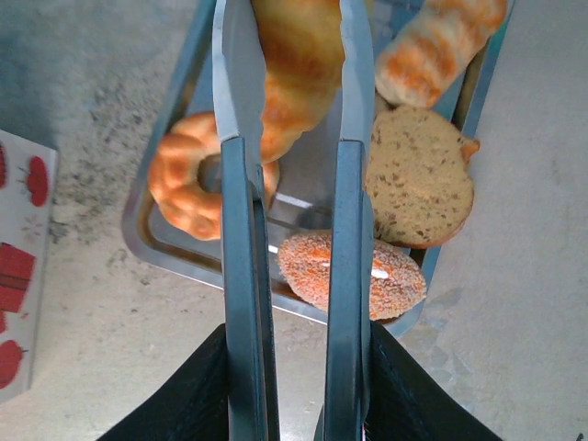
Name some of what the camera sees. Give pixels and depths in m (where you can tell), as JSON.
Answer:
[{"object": "seeded flat bun", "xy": [419, 175], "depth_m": 0.279}, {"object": "striped roll", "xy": [442, 46], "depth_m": 0.266}, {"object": "glazed ring", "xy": [188, 185]}, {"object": "golden roll", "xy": [294, 55], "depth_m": 0.143}, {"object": "silver tray", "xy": [165, 248], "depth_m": 0.306}, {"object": "sugared bun", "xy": [397, 283], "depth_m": 0.248}]

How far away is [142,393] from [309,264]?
0.610ft

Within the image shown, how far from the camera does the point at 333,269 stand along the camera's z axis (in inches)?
3.25

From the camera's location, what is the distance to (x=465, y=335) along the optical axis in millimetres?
295

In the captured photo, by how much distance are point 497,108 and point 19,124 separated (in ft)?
1.397

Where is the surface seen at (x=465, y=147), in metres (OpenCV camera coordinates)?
(0.131, -0.054, 0.275)

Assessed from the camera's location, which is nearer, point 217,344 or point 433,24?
point 217,344

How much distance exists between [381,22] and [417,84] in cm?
8.9

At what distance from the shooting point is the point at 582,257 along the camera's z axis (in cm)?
29.7

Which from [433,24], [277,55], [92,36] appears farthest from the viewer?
[92,36]

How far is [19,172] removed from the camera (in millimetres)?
281

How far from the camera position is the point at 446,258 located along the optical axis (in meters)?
0.301

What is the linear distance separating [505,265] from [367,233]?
26.8 cm

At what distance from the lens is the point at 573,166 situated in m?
0.303

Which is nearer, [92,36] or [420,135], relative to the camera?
[420,135]

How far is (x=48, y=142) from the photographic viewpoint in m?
0.322

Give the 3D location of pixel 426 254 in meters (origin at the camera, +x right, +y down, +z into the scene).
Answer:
(0.108, 0.029, 0.292)

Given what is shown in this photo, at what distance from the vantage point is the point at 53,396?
304 millimetres
